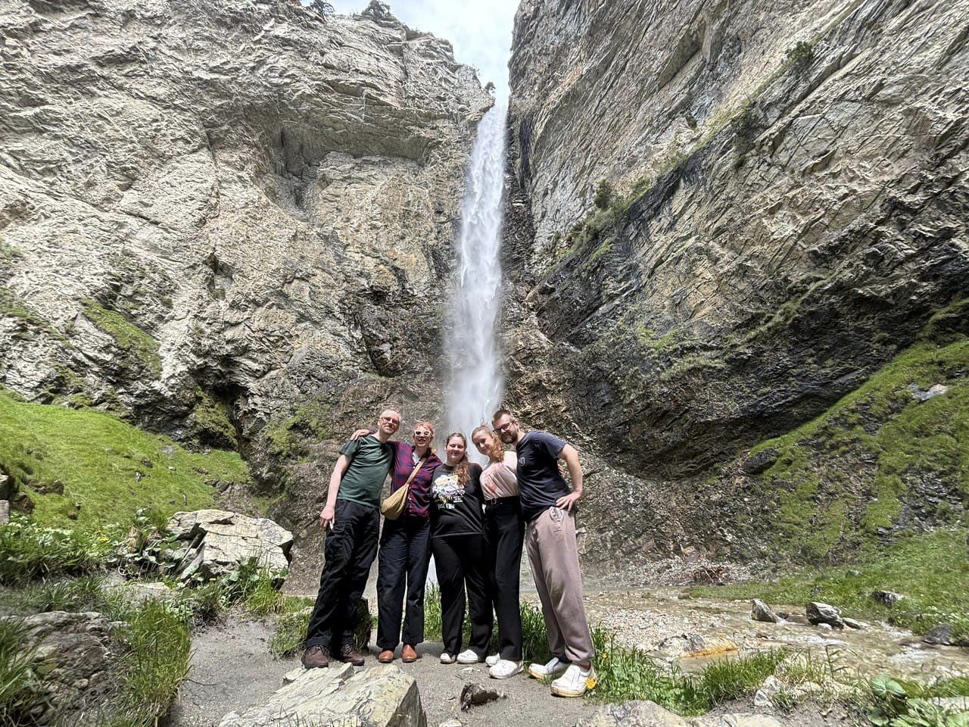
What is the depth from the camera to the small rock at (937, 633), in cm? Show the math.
Opposite edges: (922, 637), (954, 637)
Real span across the view ≈ 35.6 cm
Span in the image = 954 - 922 = 32 px
Focal length ≈ 480 px
Depth = focal length · real span / span in the image = 480 · 35.6 / 32 = 534.0 cm
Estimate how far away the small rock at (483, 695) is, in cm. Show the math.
Opposite edges: (460, 708), (505, 693)
Real span across the view ≈ 35.4 cm
Span in the image = √((505 - 460)² + (708 - 693)²) = 47 px
Depth = focal length · real span / span in the image = 480 · 35.4 / 47 = 361.5 cm
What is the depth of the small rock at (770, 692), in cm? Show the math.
Opposite edges: (775, 676), (758, 707)
Real span across the view ≈ 22.9 cm
Span in the image = √((775 - 758)² + (707 - 676)²) = 35 px
Depth = focal length · real span / span in the image = 480 · 22.9 / 35 = 314.1 cm
